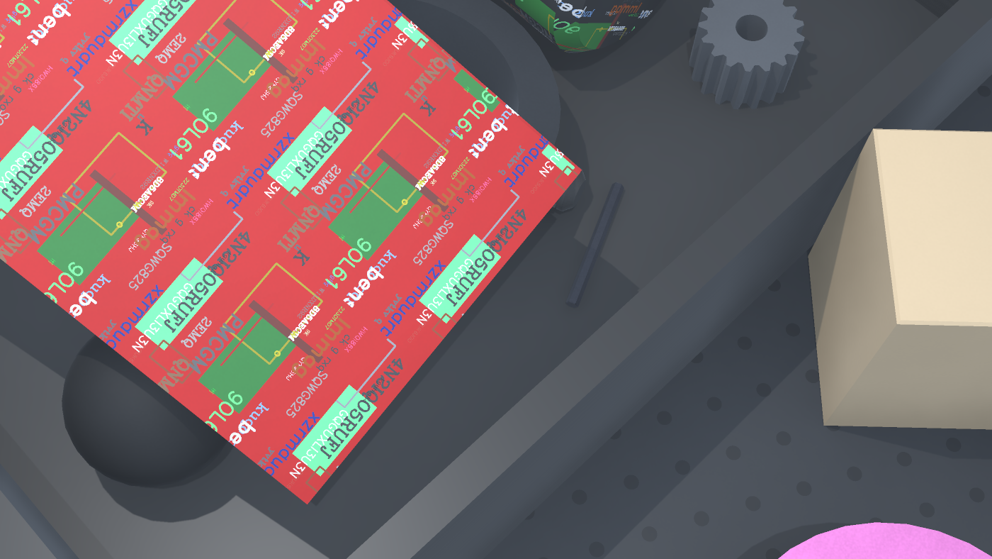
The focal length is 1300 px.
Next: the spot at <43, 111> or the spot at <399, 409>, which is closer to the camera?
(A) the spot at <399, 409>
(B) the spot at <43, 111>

B

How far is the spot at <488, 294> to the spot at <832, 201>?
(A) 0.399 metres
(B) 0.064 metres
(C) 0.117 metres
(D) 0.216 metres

C

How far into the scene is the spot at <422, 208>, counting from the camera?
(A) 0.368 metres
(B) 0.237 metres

A

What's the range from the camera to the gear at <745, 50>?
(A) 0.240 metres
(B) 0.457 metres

B

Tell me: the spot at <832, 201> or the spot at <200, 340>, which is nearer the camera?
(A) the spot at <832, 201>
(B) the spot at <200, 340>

B

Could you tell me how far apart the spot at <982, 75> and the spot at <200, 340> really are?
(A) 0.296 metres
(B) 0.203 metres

A

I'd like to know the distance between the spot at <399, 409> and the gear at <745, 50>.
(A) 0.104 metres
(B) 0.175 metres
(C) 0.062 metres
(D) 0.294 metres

B

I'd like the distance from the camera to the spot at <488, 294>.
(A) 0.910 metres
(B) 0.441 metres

B

